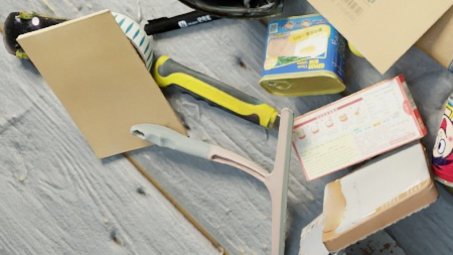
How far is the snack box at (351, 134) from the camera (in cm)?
109.4
